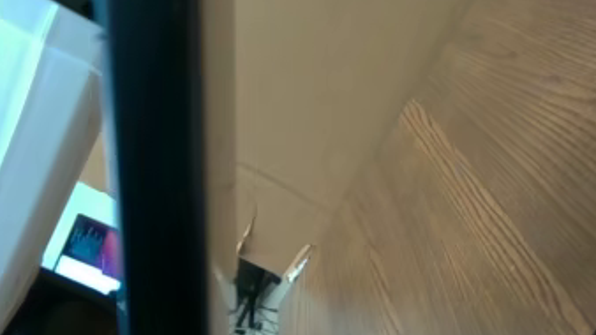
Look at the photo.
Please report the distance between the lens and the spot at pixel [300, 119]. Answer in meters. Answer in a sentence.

I'd say 0.883m.

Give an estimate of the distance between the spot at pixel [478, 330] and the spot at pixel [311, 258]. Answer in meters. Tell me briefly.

Around 0.493m, point to point.

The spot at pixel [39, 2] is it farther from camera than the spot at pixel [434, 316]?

No

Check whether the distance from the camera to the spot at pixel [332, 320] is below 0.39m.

No

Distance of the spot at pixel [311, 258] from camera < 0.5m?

No

